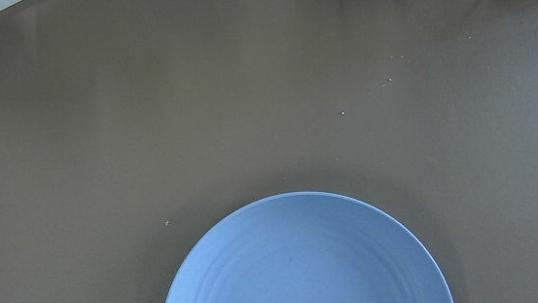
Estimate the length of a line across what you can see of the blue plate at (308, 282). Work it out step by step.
True span ≈ 21.0 cm
Edge pixels: (173, 283), (446, 283)
Span in pixels = 446 - 173 = 273 px
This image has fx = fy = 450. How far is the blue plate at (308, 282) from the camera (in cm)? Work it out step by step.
Distance from the camera = focal length × true span / span in pixels = 450 × 21.0 / 273 = 34.6 cm
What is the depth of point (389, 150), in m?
0.377
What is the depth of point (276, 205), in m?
0.355
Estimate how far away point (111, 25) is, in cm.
38.2
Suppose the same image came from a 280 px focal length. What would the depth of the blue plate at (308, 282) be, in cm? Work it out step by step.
Distance from the camera = focal length × true span / span in pixels = 280 × 21.0 / 273 = 21.5 cm
